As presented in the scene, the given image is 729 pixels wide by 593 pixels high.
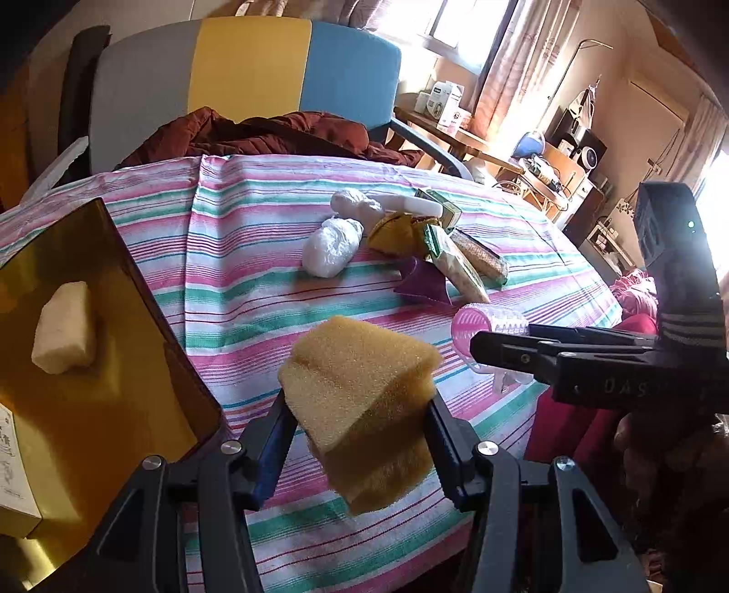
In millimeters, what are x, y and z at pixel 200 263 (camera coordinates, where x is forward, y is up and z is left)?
(223, 50, 143)

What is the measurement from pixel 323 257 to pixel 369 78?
98.3 centimetres

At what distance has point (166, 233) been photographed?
230 mm

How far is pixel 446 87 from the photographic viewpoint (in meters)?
0.942

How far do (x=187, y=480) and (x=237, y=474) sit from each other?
0.017 metres

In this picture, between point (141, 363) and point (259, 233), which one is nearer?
point (141, 363)

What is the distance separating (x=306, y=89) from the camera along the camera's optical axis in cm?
69.7

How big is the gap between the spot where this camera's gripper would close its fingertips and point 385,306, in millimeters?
130

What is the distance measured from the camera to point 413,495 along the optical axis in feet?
0.495

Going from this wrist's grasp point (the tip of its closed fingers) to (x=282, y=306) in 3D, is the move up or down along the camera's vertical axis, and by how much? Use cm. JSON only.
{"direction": "up", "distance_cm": 4.4}

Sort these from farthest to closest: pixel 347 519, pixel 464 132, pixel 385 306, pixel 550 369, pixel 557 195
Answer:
1. pixel 557 195
2. pixel 464 132
3. pixel 385 306
4. pixel 347 519
5. pixel 550 369

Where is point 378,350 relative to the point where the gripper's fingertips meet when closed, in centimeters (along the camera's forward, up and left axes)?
(-3.0, 2.3, -0.8)

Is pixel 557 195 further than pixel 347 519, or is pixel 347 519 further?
pixel 557 195

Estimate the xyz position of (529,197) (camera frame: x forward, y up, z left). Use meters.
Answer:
(1.780, 0.967, -1.369)

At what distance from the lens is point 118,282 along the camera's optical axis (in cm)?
17.1

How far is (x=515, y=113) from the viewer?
3.556 ft

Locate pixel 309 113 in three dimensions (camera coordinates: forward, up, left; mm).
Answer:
(519, 479, 114)

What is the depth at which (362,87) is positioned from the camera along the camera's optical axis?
76.3 centimetres

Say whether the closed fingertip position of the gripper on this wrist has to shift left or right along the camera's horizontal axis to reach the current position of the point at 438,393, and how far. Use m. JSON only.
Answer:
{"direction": "right", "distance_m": 0.032}

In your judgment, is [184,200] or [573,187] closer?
[184,200]

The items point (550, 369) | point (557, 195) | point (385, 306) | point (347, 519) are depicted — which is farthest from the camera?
point (557, 195)

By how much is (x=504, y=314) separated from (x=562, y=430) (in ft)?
0.437

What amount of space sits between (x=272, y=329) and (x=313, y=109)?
922 mm

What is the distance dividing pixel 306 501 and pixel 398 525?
0.193 feet

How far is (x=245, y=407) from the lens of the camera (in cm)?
16.5

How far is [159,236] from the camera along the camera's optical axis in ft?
0.740

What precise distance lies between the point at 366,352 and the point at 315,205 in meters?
0.276
